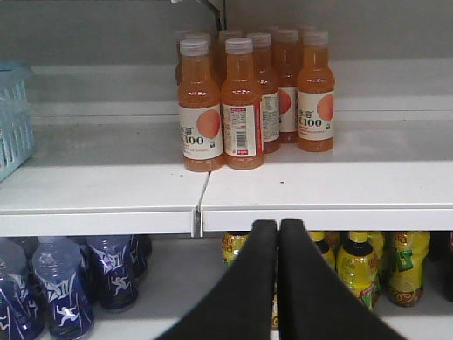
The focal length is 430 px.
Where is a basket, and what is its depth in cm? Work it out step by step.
Pixel: (16, 130)
Opposite edges: (17, 62), (17, 167)
Size in the image = 167 - 62 = 105 px
Physical size ~ 16.5 cm
Depth = focal length * physical size / size in the image = 430 * 16.5 / 105 = 67.6 cm
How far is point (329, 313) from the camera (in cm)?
7.3
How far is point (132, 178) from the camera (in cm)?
65.4
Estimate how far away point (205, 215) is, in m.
0.572
